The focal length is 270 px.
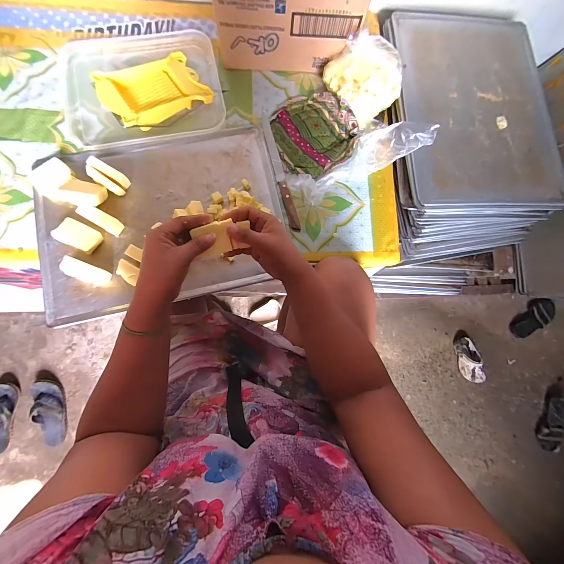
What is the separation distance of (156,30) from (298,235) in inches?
22.21

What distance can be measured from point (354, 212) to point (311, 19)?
14.23 inches

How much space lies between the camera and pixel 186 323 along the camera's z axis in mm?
570

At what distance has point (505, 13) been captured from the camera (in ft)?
2.179

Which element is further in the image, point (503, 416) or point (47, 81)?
point (503, 416)

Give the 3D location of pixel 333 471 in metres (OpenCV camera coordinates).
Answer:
(0.055, 0.202, 0.286)

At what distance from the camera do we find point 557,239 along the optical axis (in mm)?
1065

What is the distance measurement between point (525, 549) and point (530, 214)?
140.0 cm

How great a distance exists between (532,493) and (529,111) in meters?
1.472

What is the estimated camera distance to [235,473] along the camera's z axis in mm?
266

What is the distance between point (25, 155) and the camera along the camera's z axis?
1.713ft

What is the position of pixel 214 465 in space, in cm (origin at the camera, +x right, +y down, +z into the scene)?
(-6.7, 18.4, 26.9)

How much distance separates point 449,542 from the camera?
20.7 cm

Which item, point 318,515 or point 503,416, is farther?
point 503,416

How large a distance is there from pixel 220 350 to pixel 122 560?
395 mm

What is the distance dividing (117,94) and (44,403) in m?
1.315

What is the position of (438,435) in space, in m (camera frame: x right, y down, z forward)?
(0.699, 0.686, 1.197)

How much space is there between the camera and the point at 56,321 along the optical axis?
48.2cm

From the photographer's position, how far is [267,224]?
1.286ft

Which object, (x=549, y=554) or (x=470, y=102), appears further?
(x=549, y=554)

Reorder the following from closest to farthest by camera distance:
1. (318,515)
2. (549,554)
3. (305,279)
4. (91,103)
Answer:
1. (318,515)
2. (305,279)
3. (91,103)
4. (549,554)

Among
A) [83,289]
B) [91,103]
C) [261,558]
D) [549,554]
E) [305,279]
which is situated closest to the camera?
[261,558]

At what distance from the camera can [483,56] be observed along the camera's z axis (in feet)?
2.016
